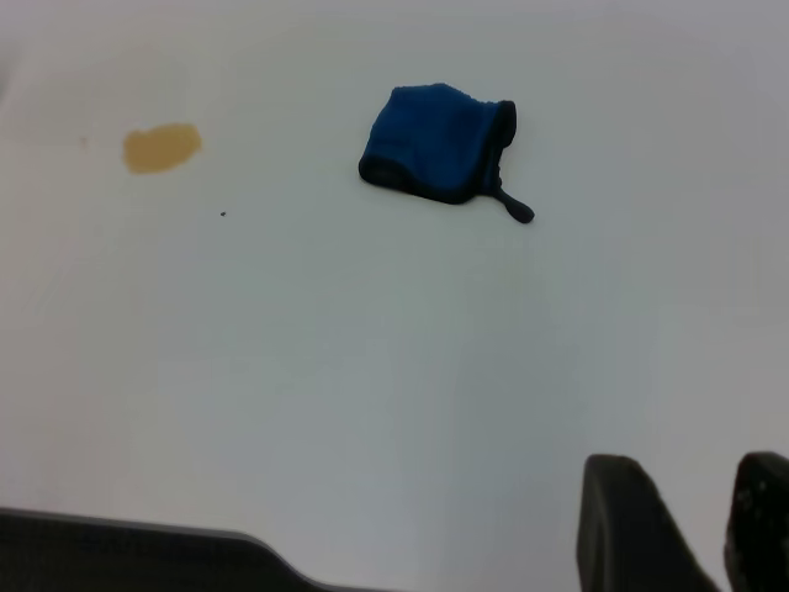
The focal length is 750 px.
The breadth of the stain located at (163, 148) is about sixty-five millimetres.
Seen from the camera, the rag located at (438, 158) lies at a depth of six hundred seventeen millimetres.
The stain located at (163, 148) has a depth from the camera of six hundred thirty-eight millimetres.
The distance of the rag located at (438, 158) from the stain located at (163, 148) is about two hundred thirty-two millimetres.
